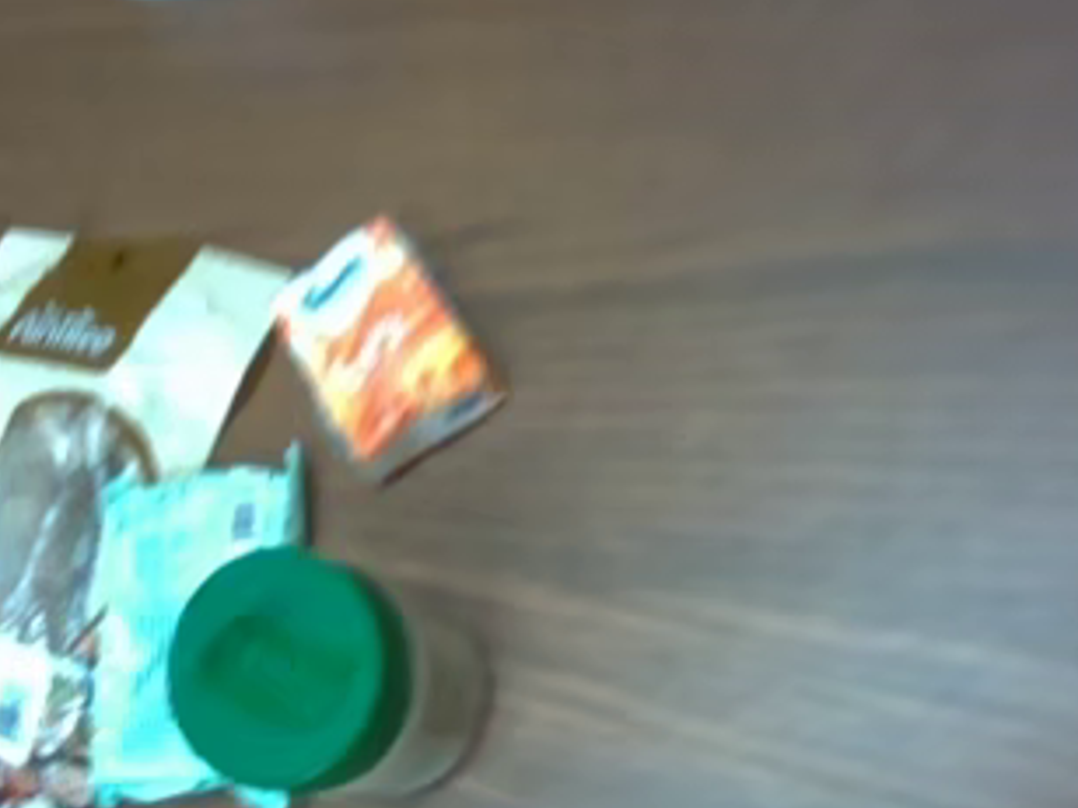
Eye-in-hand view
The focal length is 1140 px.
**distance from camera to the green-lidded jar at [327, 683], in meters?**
0.297

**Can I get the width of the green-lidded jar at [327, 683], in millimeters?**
59

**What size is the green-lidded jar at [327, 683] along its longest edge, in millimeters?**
96

